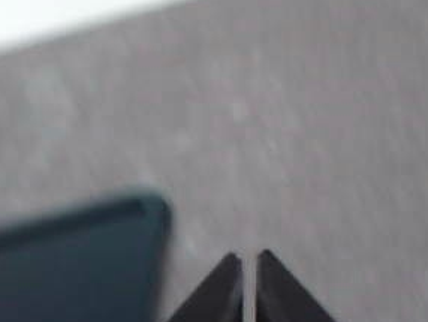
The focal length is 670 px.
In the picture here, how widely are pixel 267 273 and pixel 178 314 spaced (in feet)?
0.06

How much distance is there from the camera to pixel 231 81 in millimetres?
524

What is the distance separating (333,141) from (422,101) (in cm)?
6.4

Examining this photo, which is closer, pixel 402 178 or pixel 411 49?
pixel 402 178

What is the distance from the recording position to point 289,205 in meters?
0.38

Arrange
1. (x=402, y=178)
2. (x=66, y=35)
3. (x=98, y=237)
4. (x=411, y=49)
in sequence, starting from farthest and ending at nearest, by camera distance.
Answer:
(x=66, y=35), (x=411, y=49), (x=98, y=237), (x=402, y=178)

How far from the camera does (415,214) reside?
1.107ft

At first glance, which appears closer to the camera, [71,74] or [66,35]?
[71,74]

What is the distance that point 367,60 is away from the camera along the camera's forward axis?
485 millimetres

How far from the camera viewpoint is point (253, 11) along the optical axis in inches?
24.78

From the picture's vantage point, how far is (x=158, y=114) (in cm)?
51.5

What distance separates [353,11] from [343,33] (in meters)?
0.04

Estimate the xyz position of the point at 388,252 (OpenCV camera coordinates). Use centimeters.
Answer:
(8.3, 4.4, 32.3)

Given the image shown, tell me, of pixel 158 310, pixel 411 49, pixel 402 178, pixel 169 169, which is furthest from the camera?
pixel 411 49

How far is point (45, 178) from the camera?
485 millimetres

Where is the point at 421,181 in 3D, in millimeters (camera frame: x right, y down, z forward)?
(110, 11, 357)

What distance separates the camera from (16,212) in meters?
0.46

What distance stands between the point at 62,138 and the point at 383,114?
0.820 feet

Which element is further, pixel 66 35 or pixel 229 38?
pixel 66 35

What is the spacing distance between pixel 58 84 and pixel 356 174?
33.9cm

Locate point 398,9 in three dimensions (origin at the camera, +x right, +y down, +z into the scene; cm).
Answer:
(15.1, -12.3, 53.8)

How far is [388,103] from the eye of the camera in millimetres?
429

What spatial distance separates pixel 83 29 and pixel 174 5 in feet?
0.34
